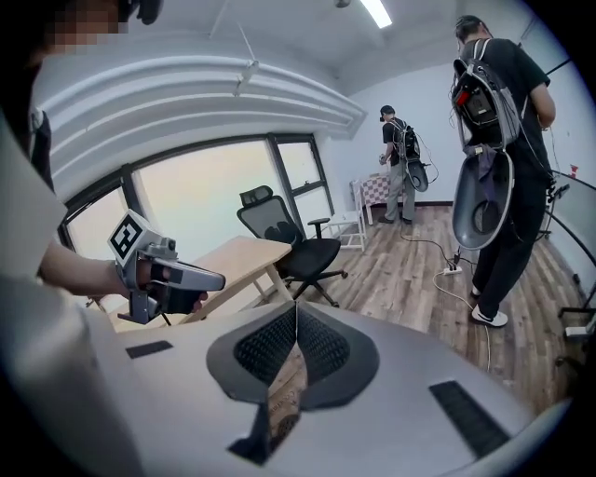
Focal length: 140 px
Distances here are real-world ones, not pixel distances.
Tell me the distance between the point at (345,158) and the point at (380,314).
About 8.5 ft.

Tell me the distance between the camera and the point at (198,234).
It's 4.1 ft away.

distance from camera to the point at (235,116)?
That's 3.5 ft.

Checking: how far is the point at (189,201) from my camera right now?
Somewhere near 3.8 ft.

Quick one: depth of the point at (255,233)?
Roughly 4.0 ft from the viewpoint.

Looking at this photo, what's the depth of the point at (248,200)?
It's about 4.2 ft away.

